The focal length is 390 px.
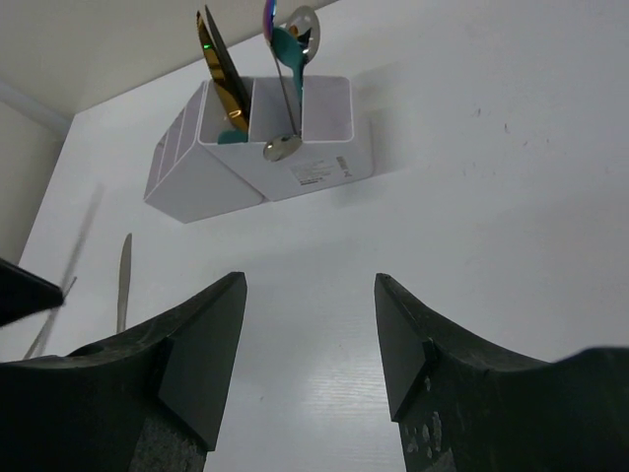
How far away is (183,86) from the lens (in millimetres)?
712

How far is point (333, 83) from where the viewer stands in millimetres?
425

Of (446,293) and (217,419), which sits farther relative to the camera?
(446,293)

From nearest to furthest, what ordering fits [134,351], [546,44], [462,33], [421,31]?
[134,351], [546,44], [462,33], [421,31]

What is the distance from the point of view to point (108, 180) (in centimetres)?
69.7

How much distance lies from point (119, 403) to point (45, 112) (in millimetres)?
1023

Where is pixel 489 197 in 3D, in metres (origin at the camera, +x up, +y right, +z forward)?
(0.038, 0.172, 0.375)

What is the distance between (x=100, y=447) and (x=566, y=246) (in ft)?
1.20

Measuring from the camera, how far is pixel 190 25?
661mm

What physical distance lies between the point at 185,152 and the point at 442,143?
0.28 metres

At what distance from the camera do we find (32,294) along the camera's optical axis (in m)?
0.34

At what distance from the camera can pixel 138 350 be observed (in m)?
0.07

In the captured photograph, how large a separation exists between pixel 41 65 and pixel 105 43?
159 millimetres

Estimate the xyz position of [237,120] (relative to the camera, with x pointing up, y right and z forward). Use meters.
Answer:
(0.132, -0.088, 0.443)

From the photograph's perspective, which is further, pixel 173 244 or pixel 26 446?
pixel 173 244

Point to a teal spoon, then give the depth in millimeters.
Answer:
(286, 51), 405 millimeters

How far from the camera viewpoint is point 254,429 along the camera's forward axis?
387 mm

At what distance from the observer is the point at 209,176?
44.7 cm
